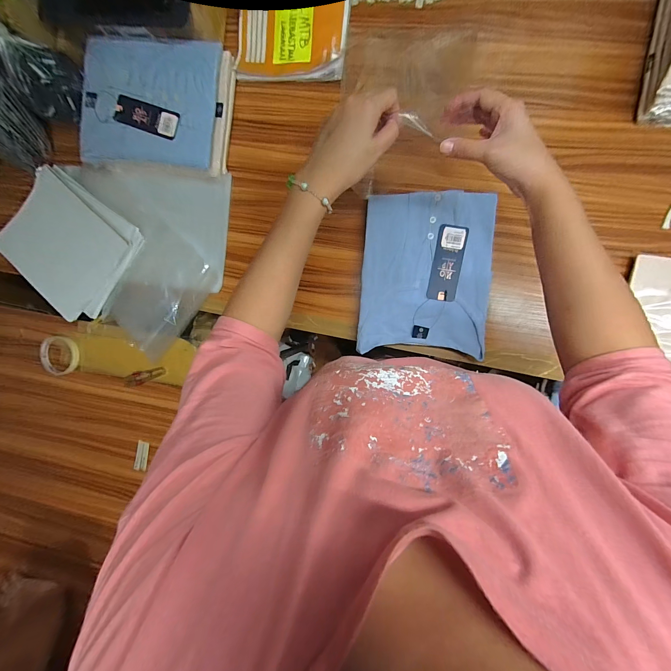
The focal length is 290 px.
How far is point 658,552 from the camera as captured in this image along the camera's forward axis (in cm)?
14.0

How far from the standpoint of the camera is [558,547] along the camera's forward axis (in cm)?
14.9

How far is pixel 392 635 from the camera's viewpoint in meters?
0.12

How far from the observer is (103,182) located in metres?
0.60

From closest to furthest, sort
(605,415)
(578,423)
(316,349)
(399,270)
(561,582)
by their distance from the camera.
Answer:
(561,582) → (605,415) → (578,423) → (399,270) → (316,349)

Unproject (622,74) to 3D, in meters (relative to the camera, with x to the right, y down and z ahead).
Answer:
(0.457, -0.415, 0.457)

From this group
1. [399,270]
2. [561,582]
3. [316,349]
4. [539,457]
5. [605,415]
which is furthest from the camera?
[316,349]

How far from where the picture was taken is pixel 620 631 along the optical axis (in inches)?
4.76

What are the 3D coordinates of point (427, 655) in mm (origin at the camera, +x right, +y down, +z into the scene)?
(38, 131, 118)

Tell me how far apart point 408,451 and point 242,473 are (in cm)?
11.9

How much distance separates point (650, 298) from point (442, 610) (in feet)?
1.85

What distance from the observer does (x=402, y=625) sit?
126 mm

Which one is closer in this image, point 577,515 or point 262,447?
point 577,515

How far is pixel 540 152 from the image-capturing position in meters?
0.29

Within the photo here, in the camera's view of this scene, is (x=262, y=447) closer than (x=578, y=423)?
Yes

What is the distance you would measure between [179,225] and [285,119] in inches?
11.57

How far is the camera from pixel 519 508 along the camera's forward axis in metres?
0.17

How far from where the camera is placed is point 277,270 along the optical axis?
31.3 centimetres

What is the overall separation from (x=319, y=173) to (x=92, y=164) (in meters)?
0.56

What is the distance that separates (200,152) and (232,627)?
2.024ft

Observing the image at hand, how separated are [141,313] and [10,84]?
44.2cm

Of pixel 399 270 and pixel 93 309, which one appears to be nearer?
pixel 399 270

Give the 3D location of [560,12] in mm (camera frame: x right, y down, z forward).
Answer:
(365, -523, 465)
